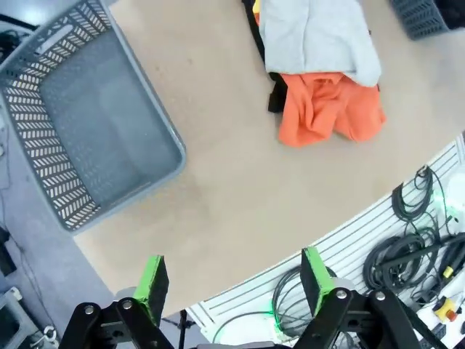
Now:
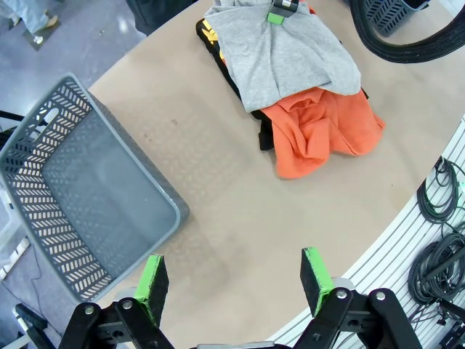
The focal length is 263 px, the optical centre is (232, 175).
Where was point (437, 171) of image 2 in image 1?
[417, 174]
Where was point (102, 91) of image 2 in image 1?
[120, 13]
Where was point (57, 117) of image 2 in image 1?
[69, 34]
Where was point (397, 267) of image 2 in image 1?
[357, 248]
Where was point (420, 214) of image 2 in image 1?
[390, 207]
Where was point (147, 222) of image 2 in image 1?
[142, 155]
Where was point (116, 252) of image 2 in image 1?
[104, 180]
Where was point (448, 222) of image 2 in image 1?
[413, 222]
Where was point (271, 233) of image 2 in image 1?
[258, 190]
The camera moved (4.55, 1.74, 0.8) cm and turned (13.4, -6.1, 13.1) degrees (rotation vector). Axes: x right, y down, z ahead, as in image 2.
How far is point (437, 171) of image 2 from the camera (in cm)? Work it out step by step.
Same point in image 1: (417, 174)
Lens distortion: too large to triangulate
Depth by eye: about 56.2 cm
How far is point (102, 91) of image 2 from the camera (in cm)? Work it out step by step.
Same point in image 1: (120, 13)
Lens distortion: too large to triangulate
Depth by eye: about 46.2 cm
